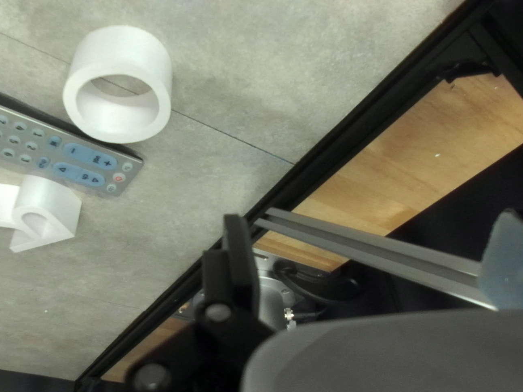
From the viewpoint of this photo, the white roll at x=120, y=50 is 25.4cm away.
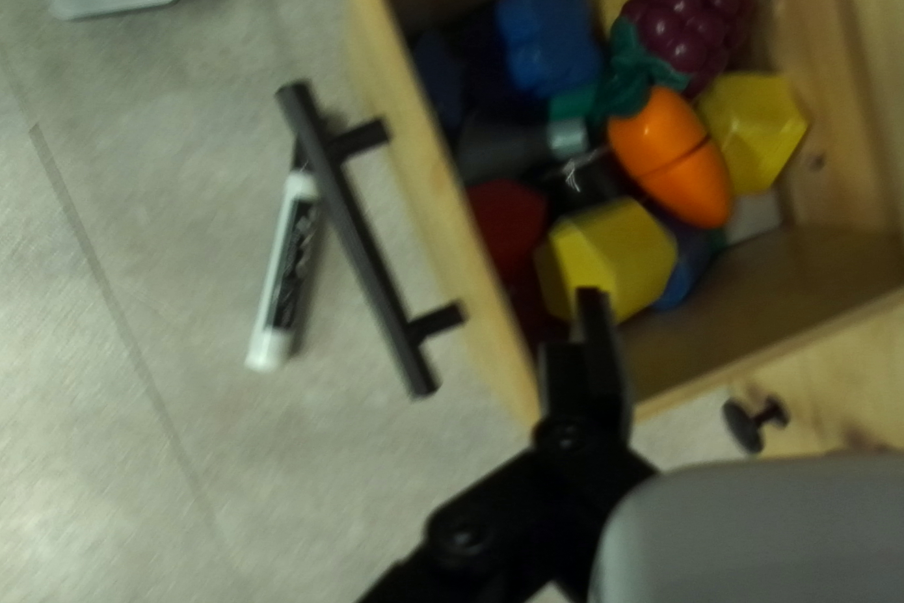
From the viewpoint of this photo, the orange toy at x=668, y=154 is 28.0cm away.
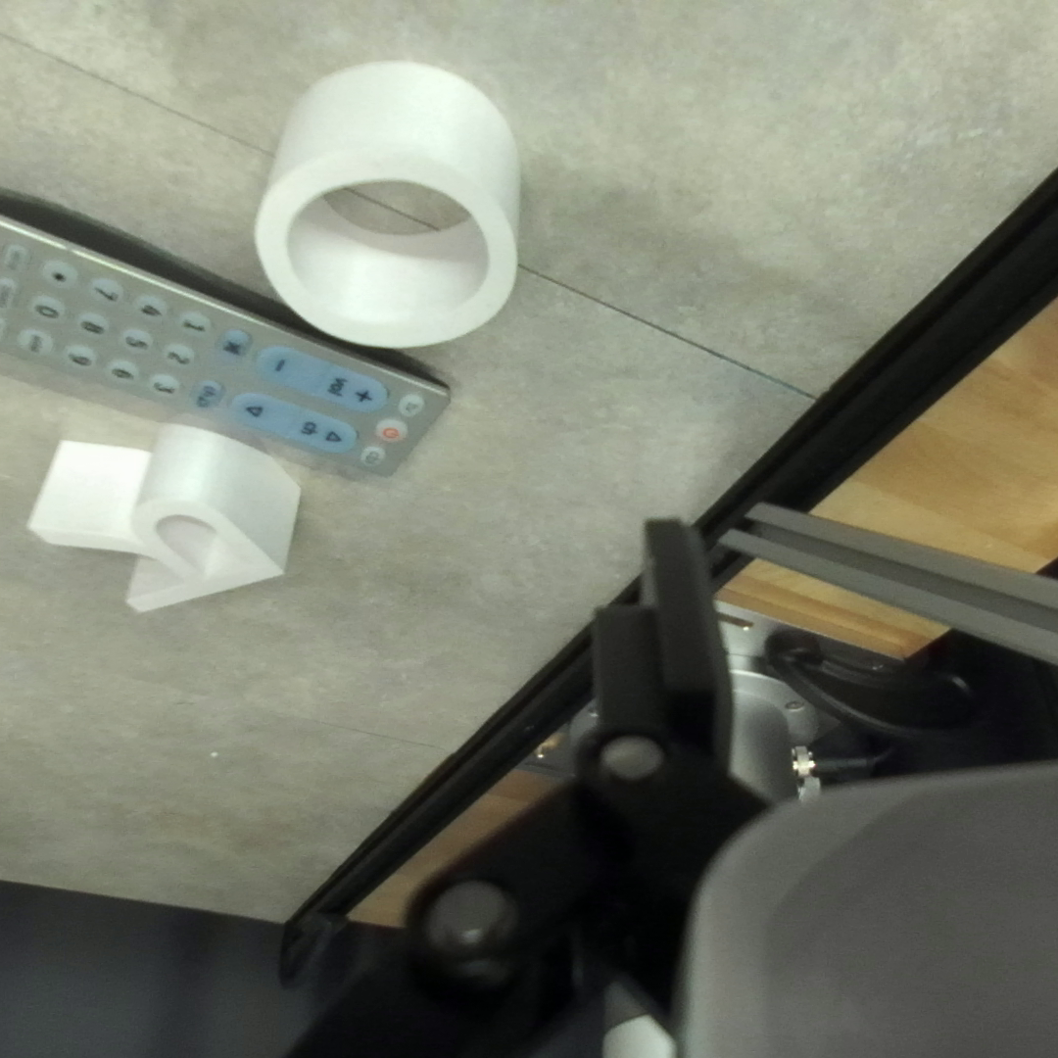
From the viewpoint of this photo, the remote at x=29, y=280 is 28.9cm away.
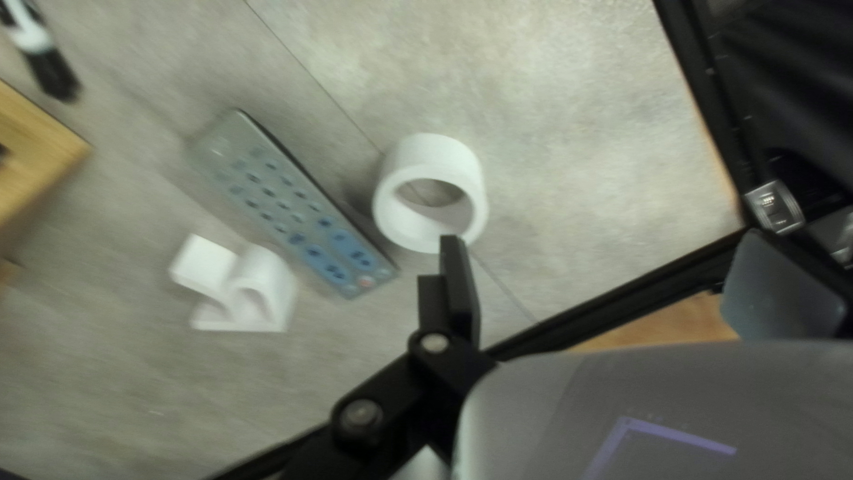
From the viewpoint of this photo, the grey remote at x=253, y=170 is 27.7cm away.
